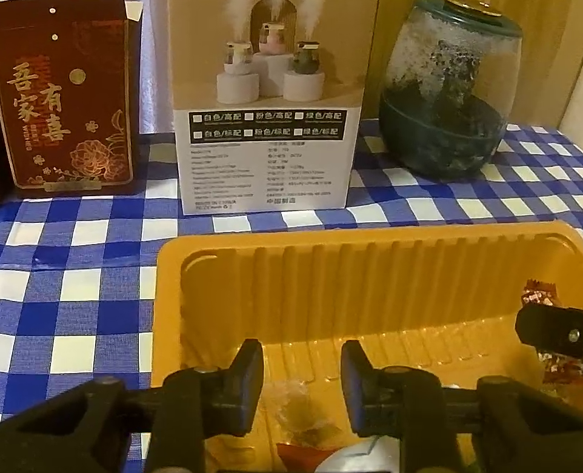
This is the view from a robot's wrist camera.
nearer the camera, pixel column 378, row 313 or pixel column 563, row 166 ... Pixel column 378, row 313
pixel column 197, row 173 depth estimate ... 329 mm
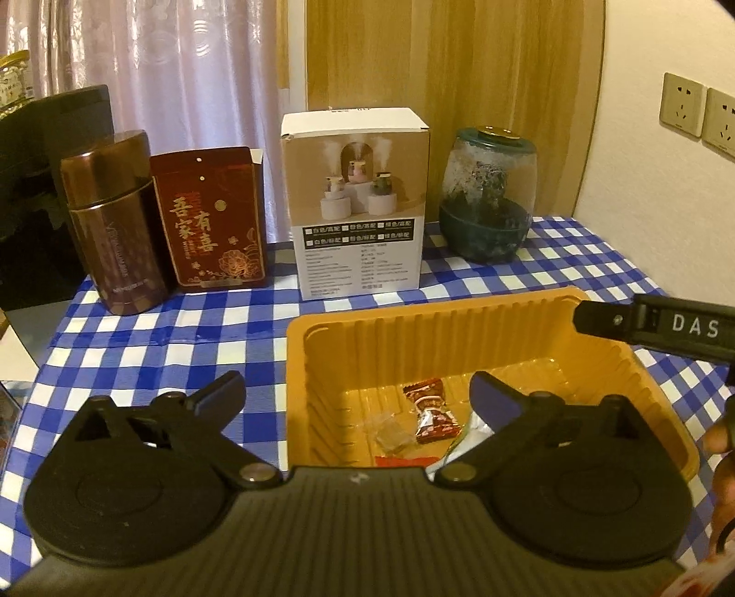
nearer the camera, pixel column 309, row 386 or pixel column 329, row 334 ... Pixel column 309, row 386
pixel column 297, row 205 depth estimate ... 310 mm
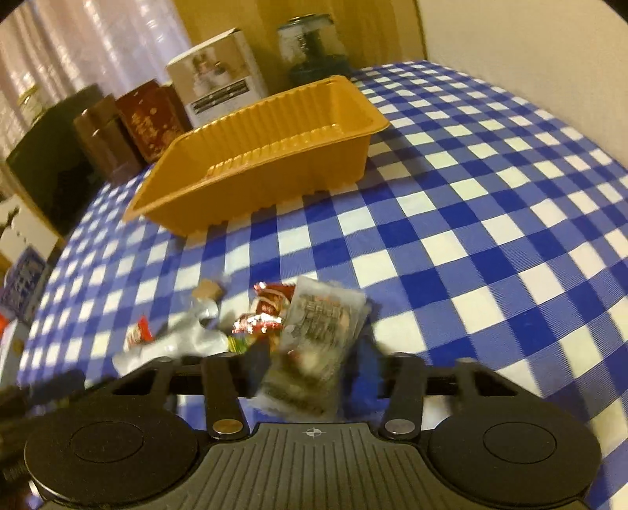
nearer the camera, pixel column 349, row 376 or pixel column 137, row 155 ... Pixel column 349, row 376
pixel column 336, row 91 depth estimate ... 344 mm
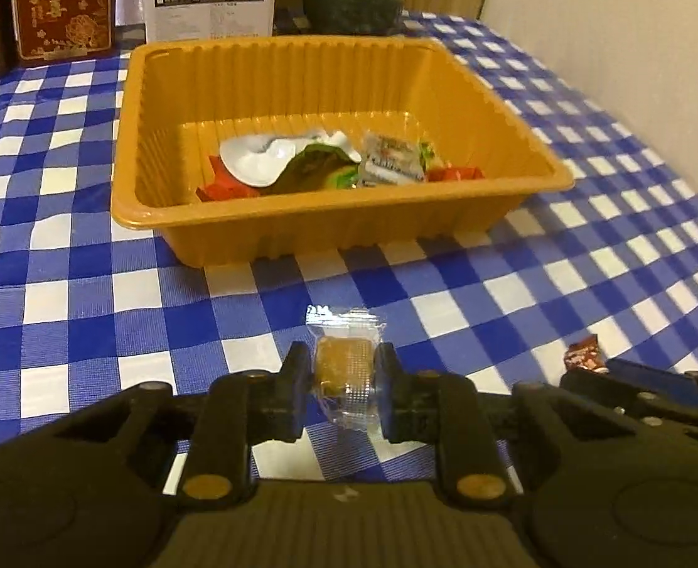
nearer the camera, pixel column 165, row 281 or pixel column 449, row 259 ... Pixel column 165, row 281
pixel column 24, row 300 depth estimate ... 221 mm
